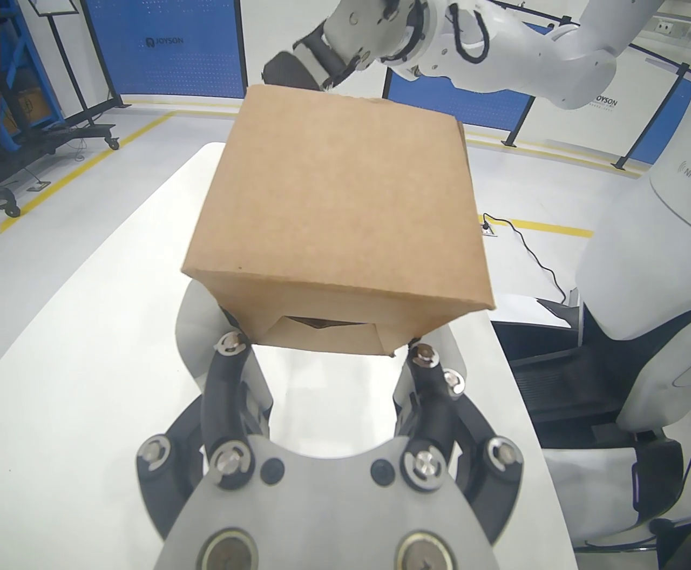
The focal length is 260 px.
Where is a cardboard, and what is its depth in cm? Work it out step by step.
Pixel: (337, 234)
Edge pixels: (203, 206), (481, 242)
Size in pixels = √((481 − 203)² + (242 − 206)²) = 280 px
True size ≈ 8.1 cm
Depth = focal length × true size ÷ size in pixels = 260 × 8.1 ÷ 280 = 7.5 cm
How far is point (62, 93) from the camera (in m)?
2.094
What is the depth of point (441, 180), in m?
0.081
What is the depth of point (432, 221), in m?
0.075
